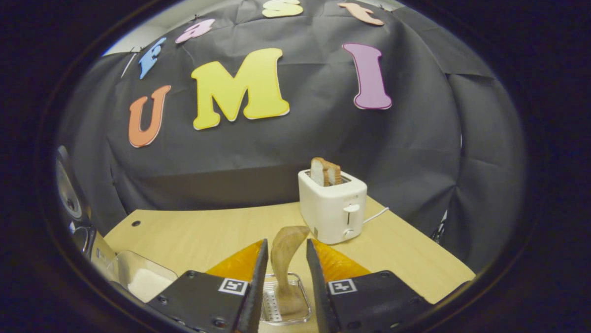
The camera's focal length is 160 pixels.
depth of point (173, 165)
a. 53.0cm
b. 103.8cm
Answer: a.
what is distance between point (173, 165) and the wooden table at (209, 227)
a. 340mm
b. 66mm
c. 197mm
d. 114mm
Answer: a.
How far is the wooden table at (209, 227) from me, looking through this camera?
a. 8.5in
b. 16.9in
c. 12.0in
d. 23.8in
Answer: b.
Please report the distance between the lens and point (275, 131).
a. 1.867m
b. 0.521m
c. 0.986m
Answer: b.
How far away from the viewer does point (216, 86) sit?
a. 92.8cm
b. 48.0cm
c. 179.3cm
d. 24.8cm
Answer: b.
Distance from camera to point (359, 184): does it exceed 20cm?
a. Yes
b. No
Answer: a.
